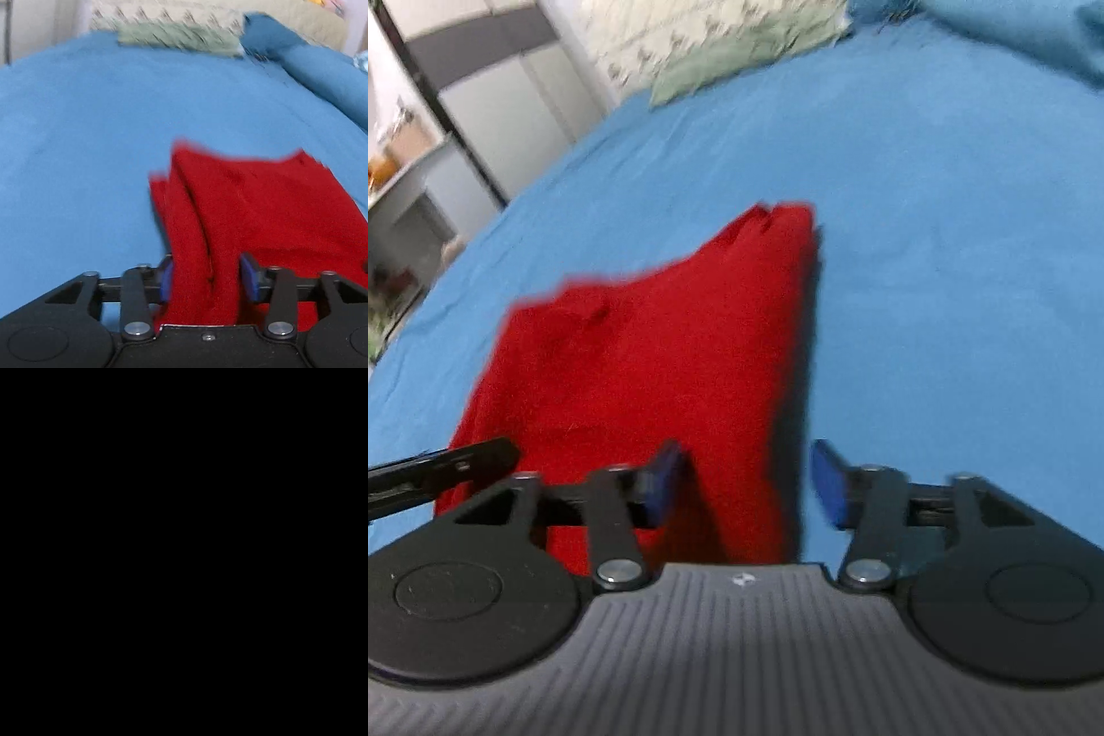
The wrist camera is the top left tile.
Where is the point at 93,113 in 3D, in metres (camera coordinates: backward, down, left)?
(-0.375, -0.119, 0.152)

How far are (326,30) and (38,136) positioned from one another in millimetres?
1814

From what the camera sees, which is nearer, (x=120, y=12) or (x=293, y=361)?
(x=293, y=361)

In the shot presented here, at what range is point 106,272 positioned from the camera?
16.9 cm

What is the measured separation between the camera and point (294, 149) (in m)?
0.383

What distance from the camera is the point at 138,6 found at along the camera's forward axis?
1.235 m

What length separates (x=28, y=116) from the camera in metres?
0.348

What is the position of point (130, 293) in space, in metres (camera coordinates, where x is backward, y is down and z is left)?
(-0.083, 0.040, 0.021)

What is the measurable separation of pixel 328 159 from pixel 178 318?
39.1cm

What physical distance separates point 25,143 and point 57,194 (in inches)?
5.33

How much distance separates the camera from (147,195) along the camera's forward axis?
0.242m

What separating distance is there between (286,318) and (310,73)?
102.9 centimetres

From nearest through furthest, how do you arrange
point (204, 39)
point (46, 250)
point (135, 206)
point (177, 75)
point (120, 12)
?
point (46, 250) → point (135, 206) → point (177, 75) → point (204, 39) → point (120, 12)

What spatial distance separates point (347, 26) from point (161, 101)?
171.5cm

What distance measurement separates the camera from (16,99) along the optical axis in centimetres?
39.8

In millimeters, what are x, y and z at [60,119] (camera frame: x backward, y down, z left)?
(-348, -107, 201)

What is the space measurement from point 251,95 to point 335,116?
0.872 feet

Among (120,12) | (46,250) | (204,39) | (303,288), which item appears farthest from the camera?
(120,12)

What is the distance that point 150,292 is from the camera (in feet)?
0.318

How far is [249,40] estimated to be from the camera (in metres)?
1.248

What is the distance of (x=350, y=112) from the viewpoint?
60.7 centimetres

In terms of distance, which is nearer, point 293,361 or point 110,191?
point 293,361

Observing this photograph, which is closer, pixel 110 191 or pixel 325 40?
pixel 110 191
